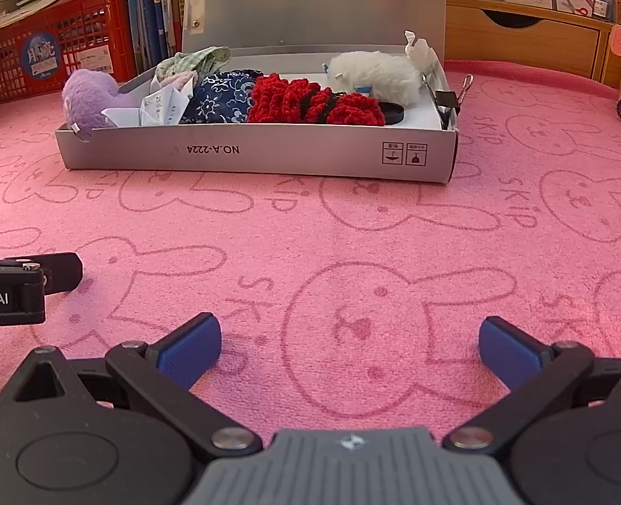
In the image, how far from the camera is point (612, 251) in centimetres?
18.2

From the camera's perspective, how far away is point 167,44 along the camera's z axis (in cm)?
48.1

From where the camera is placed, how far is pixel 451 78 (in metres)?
0.407

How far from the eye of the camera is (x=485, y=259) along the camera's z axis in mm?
189

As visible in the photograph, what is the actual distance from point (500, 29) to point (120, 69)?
503 mm

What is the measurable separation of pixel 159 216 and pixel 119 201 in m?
0.042

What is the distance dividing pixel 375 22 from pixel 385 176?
10.22 inches

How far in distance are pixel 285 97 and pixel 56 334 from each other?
0.611ft

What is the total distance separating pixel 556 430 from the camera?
0.172 ft

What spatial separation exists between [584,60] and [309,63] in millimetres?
339

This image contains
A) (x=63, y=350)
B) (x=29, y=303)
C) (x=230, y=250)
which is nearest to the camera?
(x=29, y=303)

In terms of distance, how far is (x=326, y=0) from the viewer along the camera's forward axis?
0.399 metres

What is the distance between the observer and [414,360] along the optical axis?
0.151 meters

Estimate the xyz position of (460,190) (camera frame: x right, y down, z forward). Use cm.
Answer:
(9.1, -3.7, 23.5)

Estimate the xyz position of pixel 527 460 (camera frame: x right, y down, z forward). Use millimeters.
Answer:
(31, 31, 48)

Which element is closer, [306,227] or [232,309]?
[232,309]

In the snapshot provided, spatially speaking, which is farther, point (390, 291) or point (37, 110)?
point (37, 110)

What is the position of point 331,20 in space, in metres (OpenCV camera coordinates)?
(0.018, -0.261, 0.408)

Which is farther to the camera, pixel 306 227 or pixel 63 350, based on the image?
pixel 306 227

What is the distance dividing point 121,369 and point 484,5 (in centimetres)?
49.4

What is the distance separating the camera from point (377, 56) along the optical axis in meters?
0.319

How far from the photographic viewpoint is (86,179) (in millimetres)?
276

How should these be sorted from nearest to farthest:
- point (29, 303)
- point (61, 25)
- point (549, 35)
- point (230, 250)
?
point (29, 303) → point (230, 250) → point (549, 35) → point (61, 25)
